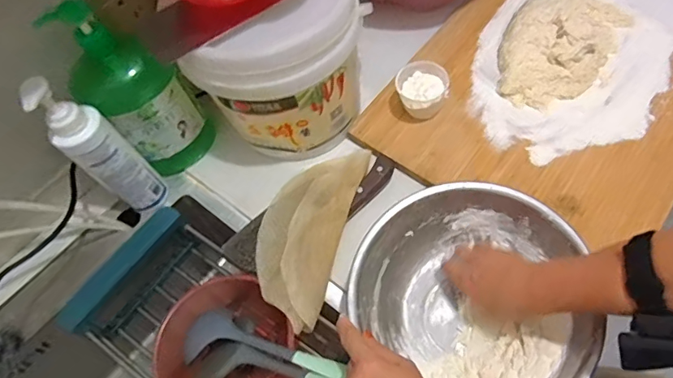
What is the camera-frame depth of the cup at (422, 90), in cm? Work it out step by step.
Edge pixels: (421, 60), (421, 120)
Actual size across the view ≈ 8.7 cm
Size in pixels = 120 − 60 = 60 px
Focal length ≈ 480 px
Depth = focal length × actual size ÷ size in pixels = 480 × 8.7 ÷ 60 = 69.6 cm
